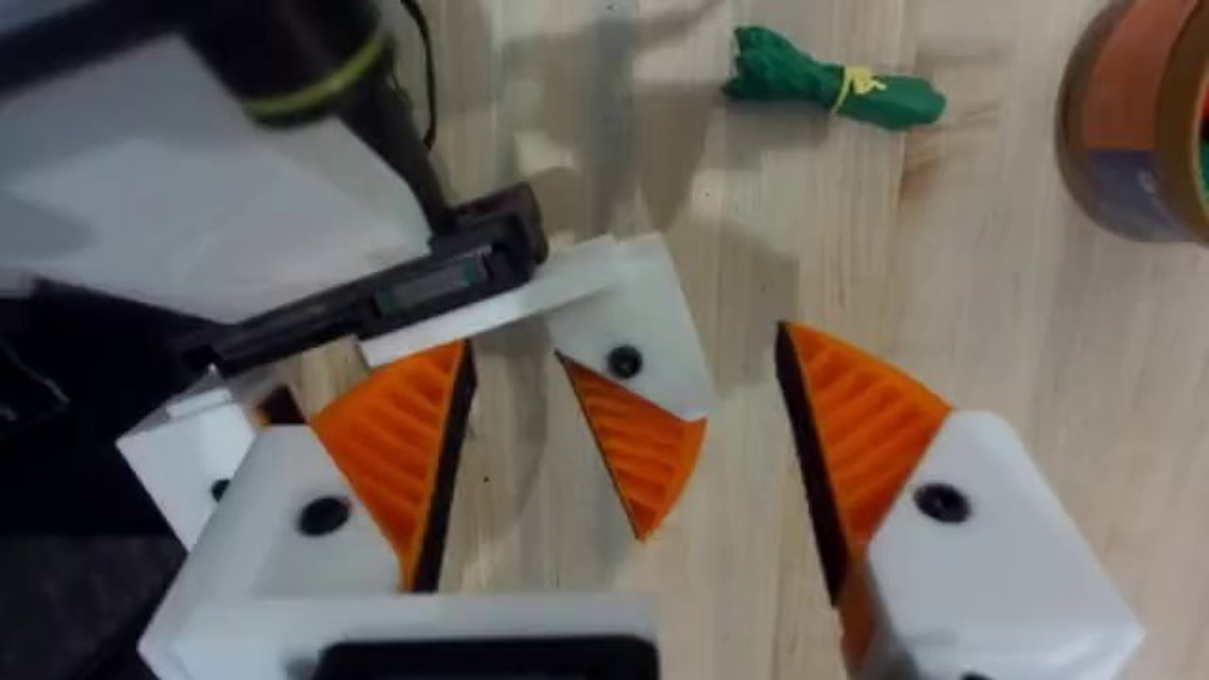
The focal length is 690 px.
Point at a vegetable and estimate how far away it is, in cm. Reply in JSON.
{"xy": [830, 85], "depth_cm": 32.7}
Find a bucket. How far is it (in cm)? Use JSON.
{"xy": [1143, 114], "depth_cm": 28.4}
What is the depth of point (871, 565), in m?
0.113
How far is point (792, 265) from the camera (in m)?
0.373
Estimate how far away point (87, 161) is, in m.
0.099
